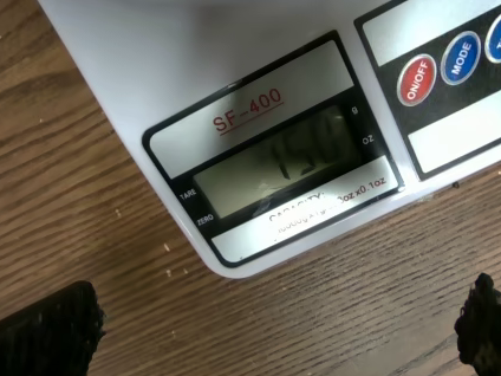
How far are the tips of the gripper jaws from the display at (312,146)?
approx. 5.0 centimeters

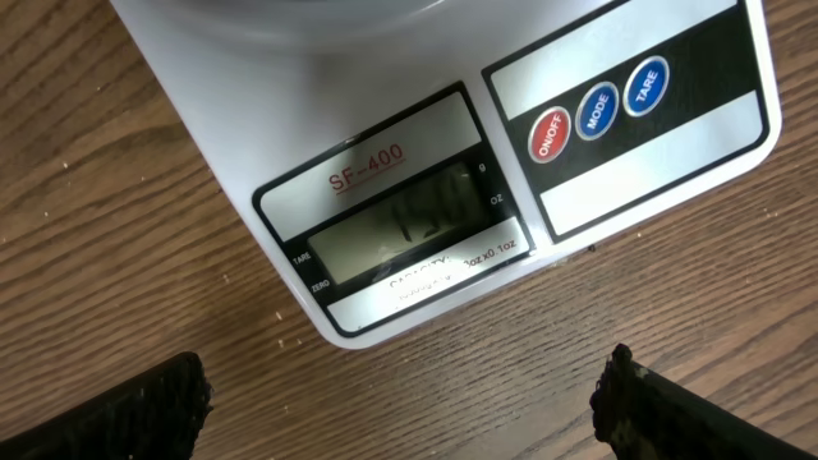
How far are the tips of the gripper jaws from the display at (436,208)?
approx. 4.9 centimeters

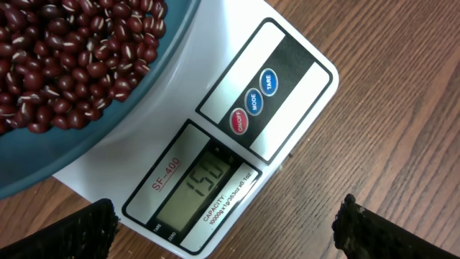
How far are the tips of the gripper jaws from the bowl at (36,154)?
approx. 7.8 centimeters

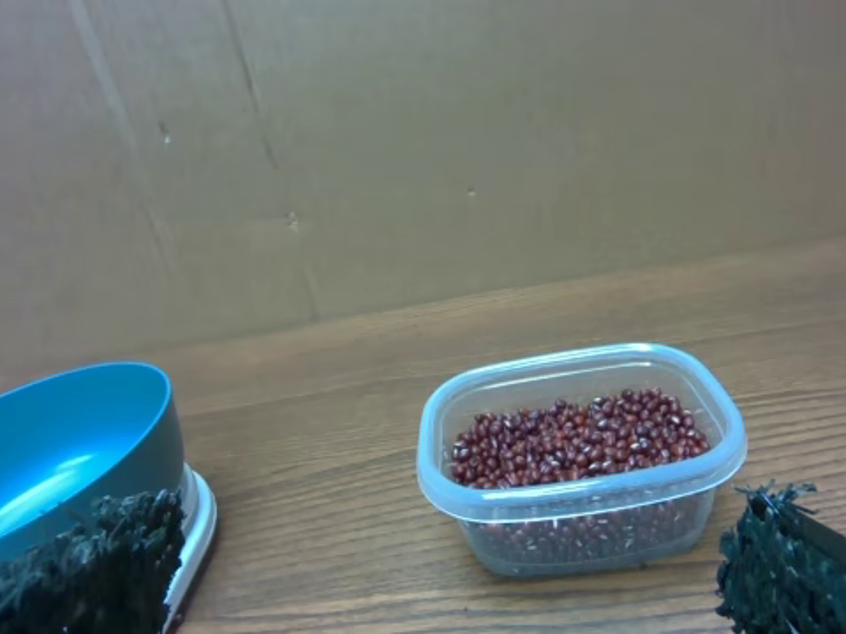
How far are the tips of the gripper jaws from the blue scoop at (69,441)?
approx. 39.4 centimeters

